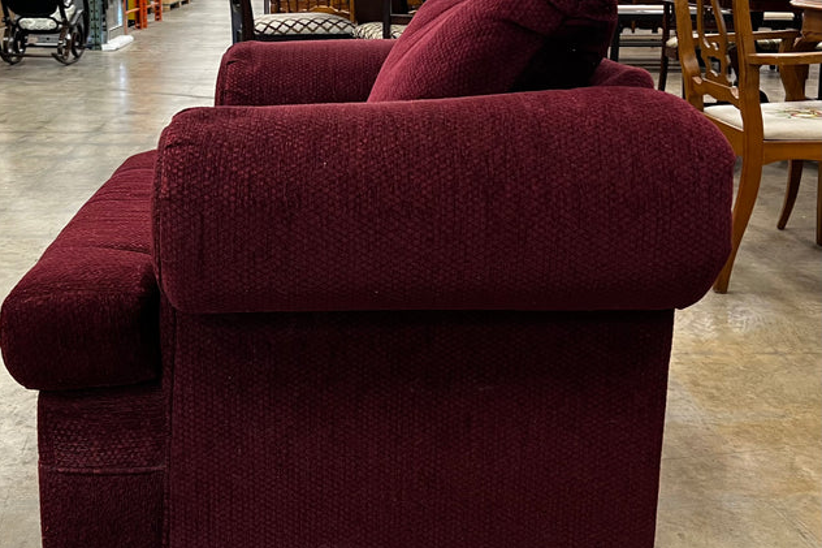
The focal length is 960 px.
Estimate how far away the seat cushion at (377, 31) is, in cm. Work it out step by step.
Endpoints: (354, 31), (405, 29)
True size ~ 24.5 cm
Apparent size = sqrt((405 - 354)**2 + (31 - 29)**2) = 51 px
Depth = focal length * true size / apparent size = 960 * 24.5 / 51 = 461.2 cm
